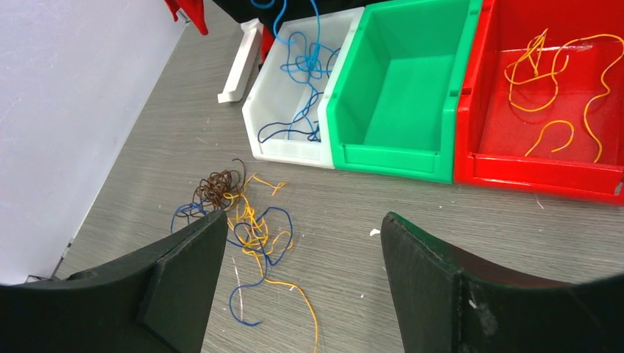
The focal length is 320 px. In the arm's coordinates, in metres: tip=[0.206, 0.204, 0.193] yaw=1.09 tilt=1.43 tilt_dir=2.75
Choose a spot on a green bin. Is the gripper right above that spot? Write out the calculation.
Green bin: at (397, 91)
Spot straight below the gripper: (404, 289)
Gap right in the image: about 0.029 m (measured parallel to the ground, though from here the point appears left of the landing spot)
Gap up in the image: about 0.224 m
Image right, in the arm's axes = (cos(yaw), sin(yaw)) = (cos(1.09), sin(1.09)) = (0.462, 0.887)
Image up, in the arm's axes = (-sin(yaw), cos(yaw)) = (-0.887, 0.462)
Move = gap right * image right + gap up * image up = 0.029 * (0.462, 0.887) + 0.224 * (-0.887, 0.462) = (-0.185, 0.129) m
Target = tip + move = (0.206, 0.204) + (-0.185, 0.129) = (0.021, 0.333) m
Distance to move = sqrt((-0.185)^2 + 0.129^2) = 0.226 m
Lined up (within 0.02 m)? 0.226 >= 0.02, so no
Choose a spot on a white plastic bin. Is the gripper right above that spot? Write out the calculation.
White plastic bin: at (278, 97)
Spot straight below the gripper: (404, 289)
Gap right in the image: about -0.114 m
Gap up in the image: about 0.247 m
Image right, in the arm's axes = (cos(yaw), sin(yaw)) = (cos(1.09), sin(1.09)) = (0.462, 0.887)
Image up, in the arm's axes = (-sin(yaw), cos(yaw)) = (-0.887, 0.462)
Move = gap right * image right + gap up * image up = -0.114 * (0.462, 0.887) + 0.247 * (-0.887, 0.462) = (-0.272, 0.013) m
Target = tip + move = (0.206, 0.204) + (-0.272, 0.013) = (-0.066, 0.217) m
Distance to move = sqrt((-0.272)^2 + 0.013^2) = 0.272 m
Lined up (within 0.02 m)? 0.272 >= 0.02, so no
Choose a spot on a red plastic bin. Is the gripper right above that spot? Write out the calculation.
Red plastic bin: at (499, 130)
Spot straight below the gripper: (404, 289)
Gap right in the image: about 0.113 m
Gap up in the image: about 0.132 m
Image right, in the arm's axes = (cos(yaw), sin(yaw)) = (cos(1.09), sin(1.09)) = (0.462, 0.887)
Image up, in the arm's axes = (-sin(yaw), cos(yaw)) = (-0.887, 0.462)
Move = gap right * image right + gap up * image up = 0.113 * (0.462, 0.887) + 0.132 * (-0.887, 0.462) = (-0.065, 0.161) m
Target = tip + move = (0.206, 0.204) + (-0.065, 0.161) = (0.141, 0.365) m
Distance to move = sqrt((-0.065)^2 + 0.161^2) = 0.174 m
Lined up (within 0.02 m)? 0.174 >= 0.02, so no
